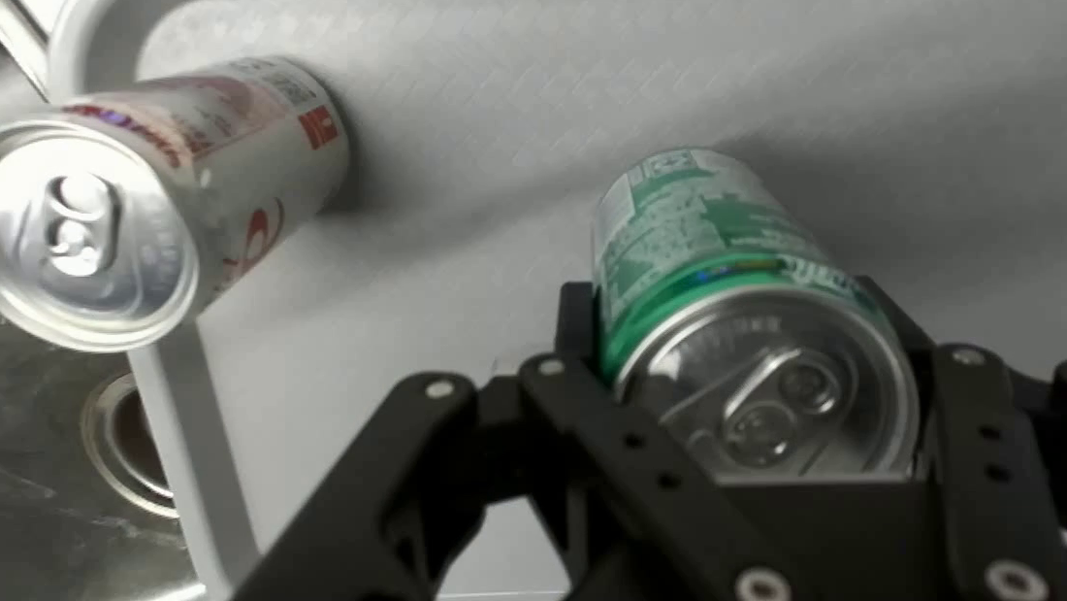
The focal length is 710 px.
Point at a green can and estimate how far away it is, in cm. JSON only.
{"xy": [750, 347], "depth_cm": 12.9}
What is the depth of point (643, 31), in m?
0.24
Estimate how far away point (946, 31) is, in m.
0.24
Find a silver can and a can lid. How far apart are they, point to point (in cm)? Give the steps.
Silver can: at (138, 189), depth ≈ 15.2 cm
Can lid: at (78, 250), depth ≈ 15.5 cm
Gap across the image ≈ 2.0 cm
Depth gap = 15.5 - 15.2 = 0.3 cm
Straight-line distance = √(gap across the image² + depth gap²) = √(2.0² + 0.3²) = 2.0 cm
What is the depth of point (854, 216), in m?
0.26
